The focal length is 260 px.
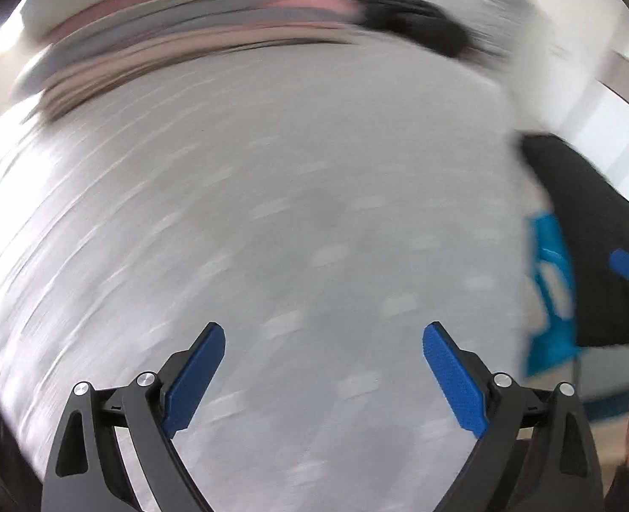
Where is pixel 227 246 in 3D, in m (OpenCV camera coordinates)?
(-0.085, -0.009, 0.245)

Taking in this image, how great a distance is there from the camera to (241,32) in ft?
1.338

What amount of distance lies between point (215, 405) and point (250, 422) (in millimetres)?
32

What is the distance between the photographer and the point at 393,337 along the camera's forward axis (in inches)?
9.05

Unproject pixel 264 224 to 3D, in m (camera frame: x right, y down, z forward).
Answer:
(-0.050, -0.032, 0.261)

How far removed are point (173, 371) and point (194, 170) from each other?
0.260m

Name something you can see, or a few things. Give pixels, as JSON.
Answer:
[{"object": "dark garment", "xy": [417, 19]}, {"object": "streaked pink-and-grey striped cloth", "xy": [189, 30]}]

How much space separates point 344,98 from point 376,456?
507mm

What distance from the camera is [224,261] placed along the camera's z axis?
237mm

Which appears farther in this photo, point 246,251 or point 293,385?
point 246,251

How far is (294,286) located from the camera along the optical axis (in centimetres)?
23.7

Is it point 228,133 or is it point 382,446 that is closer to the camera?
point 382,446

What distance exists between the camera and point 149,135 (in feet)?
0.952

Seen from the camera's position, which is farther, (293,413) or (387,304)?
(387,304)

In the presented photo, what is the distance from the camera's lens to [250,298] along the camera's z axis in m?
0.225

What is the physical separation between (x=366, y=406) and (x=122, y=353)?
226mm

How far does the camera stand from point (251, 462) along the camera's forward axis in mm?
162

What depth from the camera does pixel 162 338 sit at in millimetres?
193
